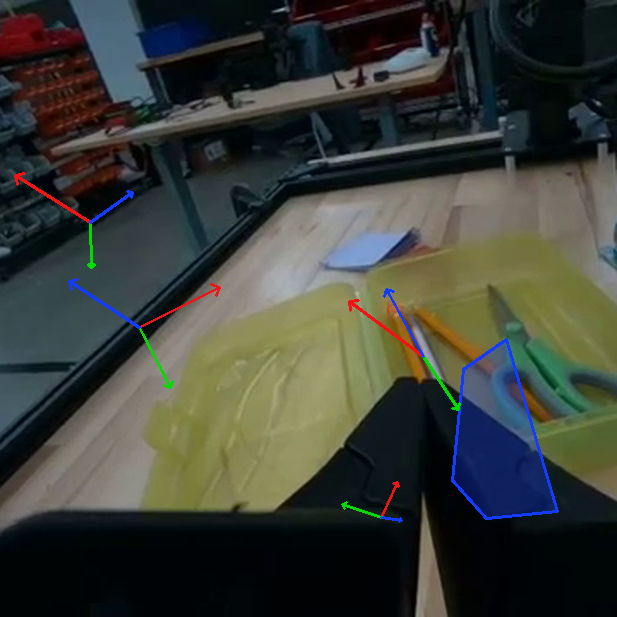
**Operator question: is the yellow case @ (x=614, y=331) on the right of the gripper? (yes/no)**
yes

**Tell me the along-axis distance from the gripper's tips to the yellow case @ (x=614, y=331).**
21 centimeters

